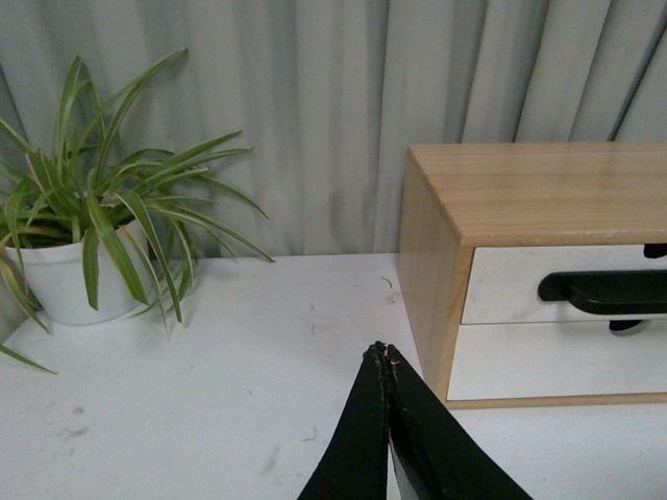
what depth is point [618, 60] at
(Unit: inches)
Relative to the camera, point [618, 60] sits at a depth of 21in.
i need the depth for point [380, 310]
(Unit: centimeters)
Relative to the camera, point [380, 310] sits at a depth of 57cm.
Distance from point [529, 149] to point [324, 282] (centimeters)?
Straight-line distance, point [324, 282] to point [529, 149]: 33cm.
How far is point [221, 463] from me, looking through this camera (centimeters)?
From the viewpoint of this photo, point [221, 463] is 38cm away.
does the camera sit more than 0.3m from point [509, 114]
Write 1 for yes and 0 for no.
1
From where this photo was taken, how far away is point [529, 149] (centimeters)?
From where the picture was taken, point [529, 149] is about 51cm away.
